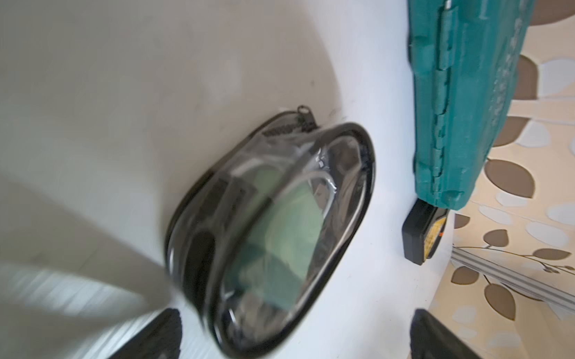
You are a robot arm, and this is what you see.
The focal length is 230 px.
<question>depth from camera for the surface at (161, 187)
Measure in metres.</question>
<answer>0.087 metres</answer>
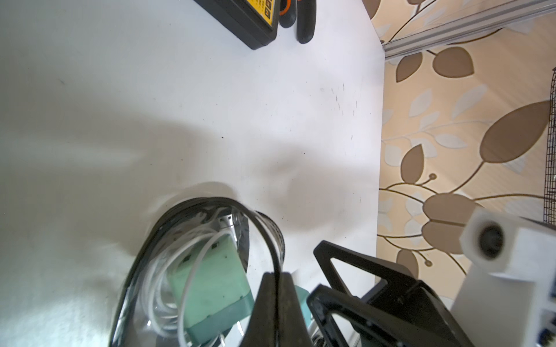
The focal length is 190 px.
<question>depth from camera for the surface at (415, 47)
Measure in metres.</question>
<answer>0.549 metres</answer>
